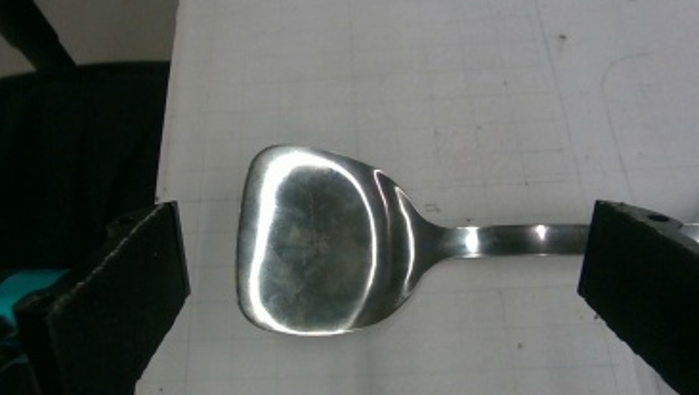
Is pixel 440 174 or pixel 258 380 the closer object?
pixel 258 380

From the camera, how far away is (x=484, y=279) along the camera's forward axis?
0.22 metres

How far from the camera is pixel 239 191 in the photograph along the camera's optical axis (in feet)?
0.79

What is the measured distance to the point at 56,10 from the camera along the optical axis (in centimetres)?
107.6

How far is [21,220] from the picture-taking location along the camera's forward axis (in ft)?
1.17

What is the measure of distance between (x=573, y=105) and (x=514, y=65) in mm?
43

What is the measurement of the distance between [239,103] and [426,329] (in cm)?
17.3

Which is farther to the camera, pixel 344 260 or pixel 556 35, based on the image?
pixel 556 35

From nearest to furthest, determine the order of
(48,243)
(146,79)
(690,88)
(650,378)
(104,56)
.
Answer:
(650,378), (690,88), (48,243), (146,79), (104,56)

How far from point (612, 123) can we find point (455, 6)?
0.401 ft

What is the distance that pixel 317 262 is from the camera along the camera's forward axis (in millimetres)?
205

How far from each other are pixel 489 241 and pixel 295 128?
13.0 cm

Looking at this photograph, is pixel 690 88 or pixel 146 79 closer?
pixel 690 88

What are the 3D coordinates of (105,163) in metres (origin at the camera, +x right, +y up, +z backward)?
(-0.242, 0.034, -0.405)

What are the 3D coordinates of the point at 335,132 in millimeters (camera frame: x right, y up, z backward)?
(-9, 39, -251)

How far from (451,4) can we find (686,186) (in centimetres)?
17.6

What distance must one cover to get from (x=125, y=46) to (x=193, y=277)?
102.4 centimetres

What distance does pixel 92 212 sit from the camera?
38.9 cm

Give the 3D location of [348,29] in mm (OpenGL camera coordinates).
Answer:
(-1, 111, -275)

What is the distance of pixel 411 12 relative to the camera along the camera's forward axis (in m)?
0.28

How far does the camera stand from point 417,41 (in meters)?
0.27

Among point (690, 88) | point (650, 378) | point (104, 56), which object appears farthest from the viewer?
point (104, 56)

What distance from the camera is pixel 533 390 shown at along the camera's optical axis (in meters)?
0.20
